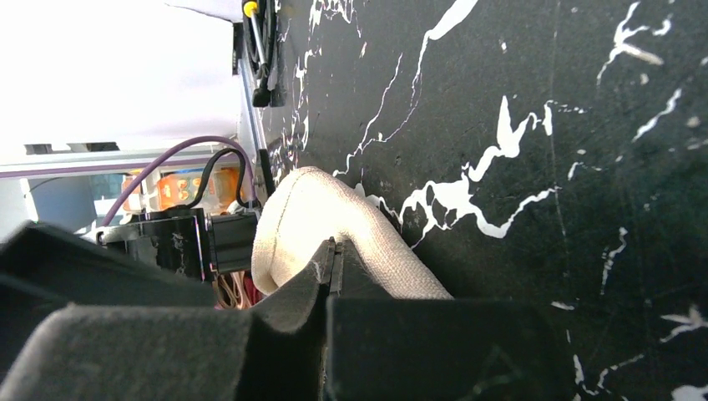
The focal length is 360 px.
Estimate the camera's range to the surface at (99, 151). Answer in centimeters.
64 centimeters.
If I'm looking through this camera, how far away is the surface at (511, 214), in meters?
0.08 meters.
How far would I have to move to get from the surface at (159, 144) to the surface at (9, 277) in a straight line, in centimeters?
60 centimeters.
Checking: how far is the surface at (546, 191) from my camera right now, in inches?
3 inches.
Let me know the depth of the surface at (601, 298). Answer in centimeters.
7 centimeters.
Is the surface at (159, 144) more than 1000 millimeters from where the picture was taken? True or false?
False.
